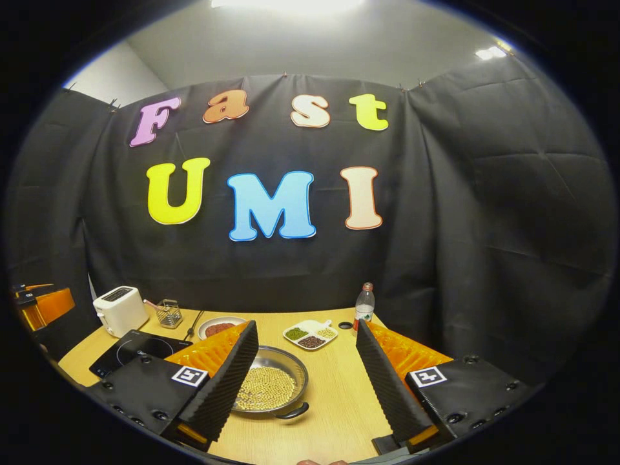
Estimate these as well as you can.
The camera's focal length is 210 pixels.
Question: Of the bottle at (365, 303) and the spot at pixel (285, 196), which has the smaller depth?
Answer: bottle at (365, 303)

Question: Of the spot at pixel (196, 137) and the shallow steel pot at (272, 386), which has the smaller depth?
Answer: shallow steel pot at (272, 386)

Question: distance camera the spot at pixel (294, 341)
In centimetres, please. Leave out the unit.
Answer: 59.0

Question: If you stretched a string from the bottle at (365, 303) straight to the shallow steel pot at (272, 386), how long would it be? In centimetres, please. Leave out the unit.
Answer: 39.8

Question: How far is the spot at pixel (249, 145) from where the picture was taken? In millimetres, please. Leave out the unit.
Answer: 808

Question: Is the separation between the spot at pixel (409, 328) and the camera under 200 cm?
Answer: Yes.

